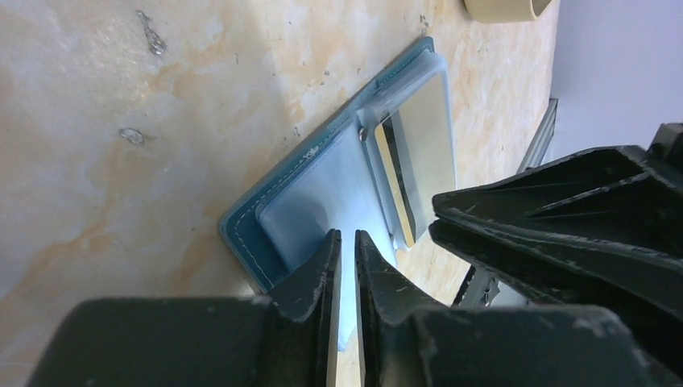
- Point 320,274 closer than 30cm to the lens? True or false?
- True
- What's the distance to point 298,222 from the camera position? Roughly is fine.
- About 13cm
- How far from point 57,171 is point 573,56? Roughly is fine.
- About 75cm
